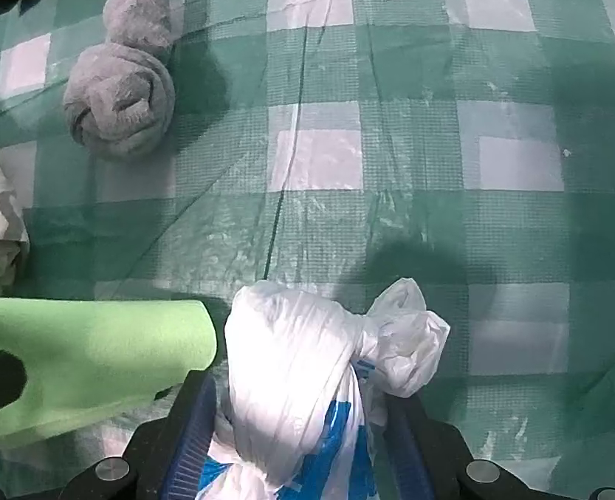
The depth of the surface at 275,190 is 15.0 centimetres.
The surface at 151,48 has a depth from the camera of 14.1 centimetres.
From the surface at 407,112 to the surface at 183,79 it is 8.2 centimetres.
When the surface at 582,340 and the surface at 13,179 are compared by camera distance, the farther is the surface at 13,179.
